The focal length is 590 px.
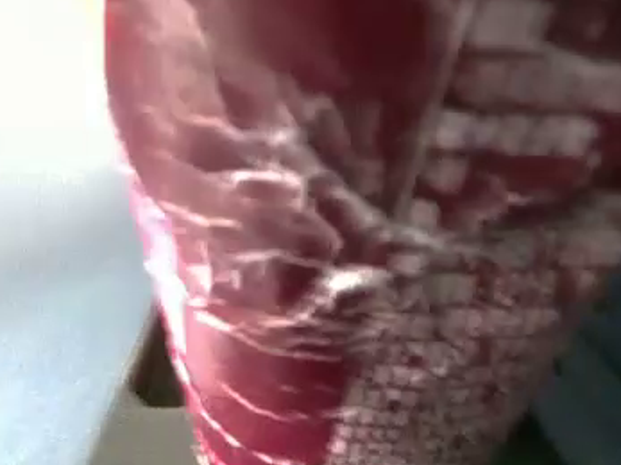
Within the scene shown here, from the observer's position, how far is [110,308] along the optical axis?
0.22 meters

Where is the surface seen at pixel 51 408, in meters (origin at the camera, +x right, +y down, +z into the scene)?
(-0.089, 0.061, 0.193)

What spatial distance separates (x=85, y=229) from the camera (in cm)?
25.5

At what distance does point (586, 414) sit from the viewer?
0.15m

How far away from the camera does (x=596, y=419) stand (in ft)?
0.48

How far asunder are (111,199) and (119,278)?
51mm

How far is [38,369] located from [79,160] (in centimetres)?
12.3

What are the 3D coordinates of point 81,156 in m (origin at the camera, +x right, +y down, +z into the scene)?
(-0.118, -0.039, 0.292)

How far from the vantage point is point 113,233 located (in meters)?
0.25

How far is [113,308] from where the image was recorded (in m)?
0.22

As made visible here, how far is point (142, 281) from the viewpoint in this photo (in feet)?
0.76

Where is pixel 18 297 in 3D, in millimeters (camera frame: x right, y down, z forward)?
(-119, 26, 228)

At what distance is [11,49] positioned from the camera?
372mm

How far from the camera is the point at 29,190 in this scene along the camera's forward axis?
27.5 cm
